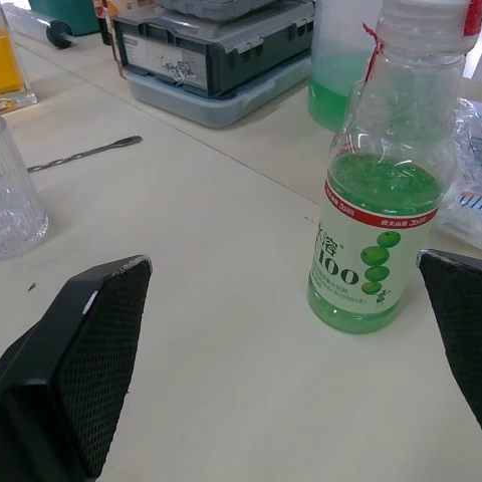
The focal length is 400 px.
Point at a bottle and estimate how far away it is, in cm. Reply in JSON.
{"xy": [392, 168], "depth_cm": 18.6}
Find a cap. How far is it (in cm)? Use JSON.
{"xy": [423, 25], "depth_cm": 14.9}
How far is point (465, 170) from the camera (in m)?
0.328
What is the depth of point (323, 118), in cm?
45.4
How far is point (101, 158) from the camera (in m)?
0.419
